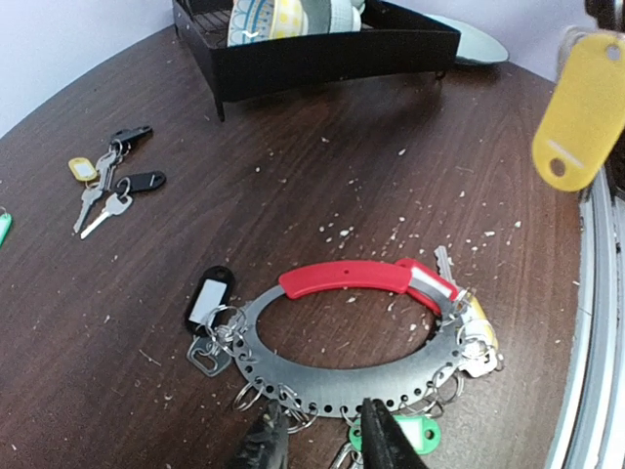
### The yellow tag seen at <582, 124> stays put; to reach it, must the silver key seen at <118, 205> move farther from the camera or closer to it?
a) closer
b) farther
a

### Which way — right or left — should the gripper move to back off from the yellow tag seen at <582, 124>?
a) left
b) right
a

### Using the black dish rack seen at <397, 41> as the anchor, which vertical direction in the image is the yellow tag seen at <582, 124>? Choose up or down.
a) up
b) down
b

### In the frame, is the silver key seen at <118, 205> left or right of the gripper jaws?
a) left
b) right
a

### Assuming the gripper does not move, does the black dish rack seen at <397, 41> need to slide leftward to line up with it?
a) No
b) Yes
b

